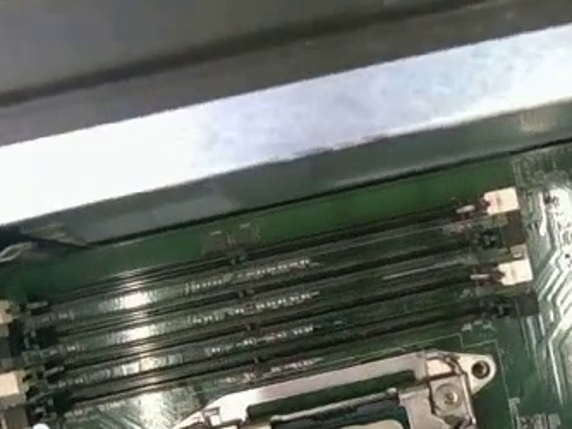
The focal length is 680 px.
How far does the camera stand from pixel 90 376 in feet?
0.694

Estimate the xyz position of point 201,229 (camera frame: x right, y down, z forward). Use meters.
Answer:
(-0.026, 0.005, 0.213)

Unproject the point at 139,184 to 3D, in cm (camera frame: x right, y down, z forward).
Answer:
(-1.3, -0.3, 6.3)

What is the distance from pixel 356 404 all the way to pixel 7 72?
0.542ft

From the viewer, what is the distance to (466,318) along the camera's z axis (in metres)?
0.207

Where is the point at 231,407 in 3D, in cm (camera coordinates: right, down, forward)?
(-1.7, 6.1, 20.9)

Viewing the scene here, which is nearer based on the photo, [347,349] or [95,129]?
[95,129]

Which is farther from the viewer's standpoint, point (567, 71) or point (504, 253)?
point (504, 253)

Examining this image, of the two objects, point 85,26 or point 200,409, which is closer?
point 85,26

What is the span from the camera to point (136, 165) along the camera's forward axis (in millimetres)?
63

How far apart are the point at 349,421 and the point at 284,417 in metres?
0.020

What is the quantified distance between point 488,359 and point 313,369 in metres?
0.055

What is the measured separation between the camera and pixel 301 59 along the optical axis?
6.3 centimetres

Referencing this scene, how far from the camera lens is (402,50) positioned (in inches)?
2.45

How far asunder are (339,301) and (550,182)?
76 mm

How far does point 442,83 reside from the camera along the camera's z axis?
62 mm

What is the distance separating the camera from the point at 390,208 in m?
0.210

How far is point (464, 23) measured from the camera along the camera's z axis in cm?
6.2

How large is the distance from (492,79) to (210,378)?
0.548ft

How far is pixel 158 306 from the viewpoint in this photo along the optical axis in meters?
0.212
